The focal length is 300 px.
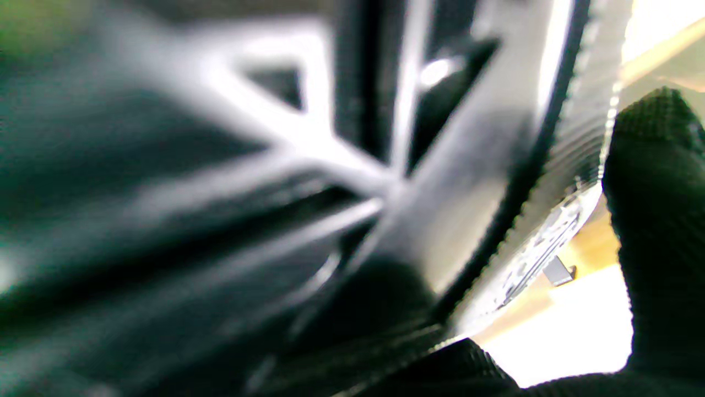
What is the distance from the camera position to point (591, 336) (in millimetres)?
352

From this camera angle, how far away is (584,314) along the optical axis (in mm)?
357

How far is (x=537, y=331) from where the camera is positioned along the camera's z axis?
1.224 ft

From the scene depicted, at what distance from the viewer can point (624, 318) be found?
34.3 centimetres

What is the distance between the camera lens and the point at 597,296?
13.93 inches

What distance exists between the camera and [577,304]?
0.360m

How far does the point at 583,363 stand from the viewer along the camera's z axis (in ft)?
1.158

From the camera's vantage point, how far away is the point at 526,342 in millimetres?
378

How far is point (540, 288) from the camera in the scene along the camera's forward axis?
1.219 ft
